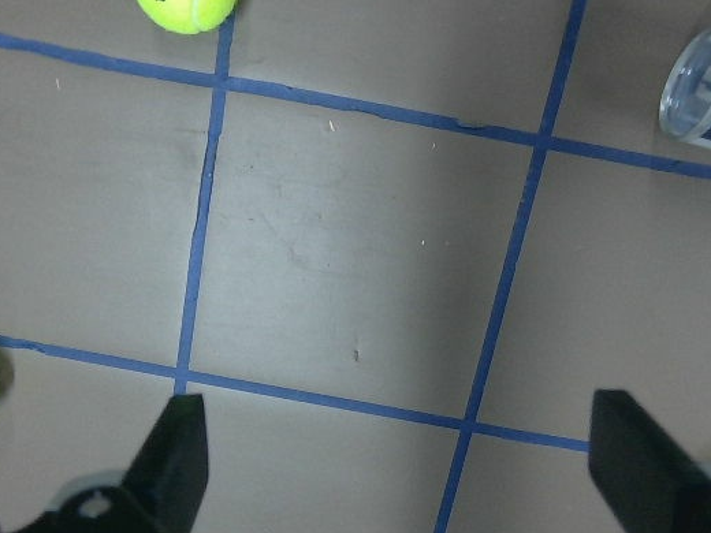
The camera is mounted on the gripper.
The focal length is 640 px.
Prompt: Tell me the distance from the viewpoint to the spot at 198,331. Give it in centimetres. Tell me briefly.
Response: 51.4 cm.

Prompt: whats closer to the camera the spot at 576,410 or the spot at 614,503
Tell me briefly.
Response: Pretty sure it's the spot at 614,503.

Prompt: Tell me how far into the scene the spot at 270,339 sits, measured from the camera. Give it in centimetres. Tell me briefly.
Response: It's roughly 51.4 cm from the lens.

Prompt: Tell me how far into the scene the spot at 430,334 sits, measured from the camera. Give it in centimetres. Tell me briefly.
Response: Estimated at 51.0 cm.

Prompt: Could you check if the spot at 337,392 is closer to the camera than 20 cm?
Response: no

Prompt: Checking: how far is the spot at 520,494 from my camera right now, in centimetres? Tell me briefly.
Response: I'd estimate 54.8 cm.

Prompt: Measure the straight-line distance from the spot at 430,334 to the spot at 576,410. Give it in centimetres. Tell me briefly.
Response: I'd say 13.7 cm.

